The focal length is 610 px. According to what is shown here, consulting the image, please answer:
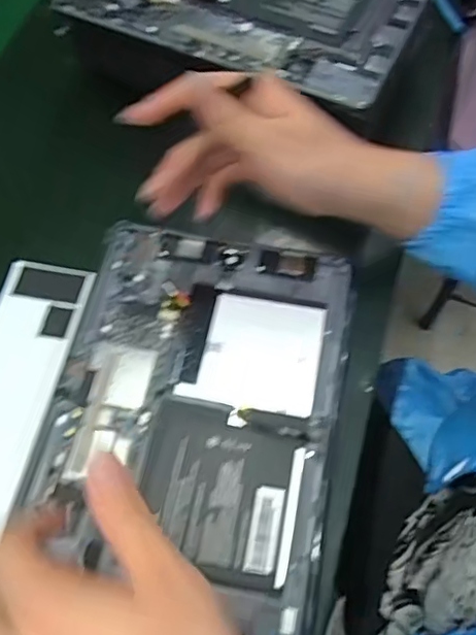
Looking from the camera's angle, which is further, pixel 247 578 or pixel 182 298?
pixel 182 298

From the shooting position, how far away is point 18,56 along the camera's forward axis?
0.512 metres

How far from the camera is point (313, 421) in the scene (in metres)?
0.373

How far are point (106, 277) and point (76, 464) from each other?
0.415 feet

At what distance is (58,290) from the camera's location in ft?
1.478

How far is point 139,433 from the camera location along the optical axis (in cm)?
37.8

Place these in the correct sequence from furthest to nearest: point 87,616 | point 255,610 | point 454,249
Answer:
point 454,249, point 255,610, point 87,616

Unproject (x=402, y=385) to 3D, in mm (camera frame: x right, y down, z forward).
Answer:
(161, 66, 597)

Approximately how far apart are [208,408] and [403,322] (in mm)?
868

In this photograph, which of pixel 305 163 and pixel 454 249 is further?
pixel 454 249

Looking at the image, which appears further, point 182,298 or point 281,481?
point 182,298

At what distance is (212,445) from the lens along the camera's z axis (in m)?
0.370

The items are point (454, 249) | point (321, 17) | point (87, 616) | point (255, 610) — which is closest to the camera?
point (87, 616)

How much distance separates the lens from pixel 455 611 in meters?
0.317

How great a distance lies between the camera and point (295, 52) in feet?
1.432

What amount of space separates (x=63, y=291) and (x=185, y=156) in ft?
0.518

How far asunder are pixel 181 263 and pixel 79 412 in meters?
0.119

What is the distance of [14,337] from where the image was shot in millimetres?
439

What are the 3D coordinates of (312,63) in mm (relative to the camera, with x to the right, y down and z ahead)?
(54, -183, 427)

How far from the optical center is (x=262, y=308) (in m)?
0.409

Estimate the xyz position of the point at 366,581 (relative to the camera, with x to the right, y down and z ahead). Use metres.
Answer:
(0.114, 0.234, 0.554)

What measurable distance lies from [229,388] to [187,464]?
5.1 centimetres

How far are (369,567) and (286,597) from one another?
10.33 inches
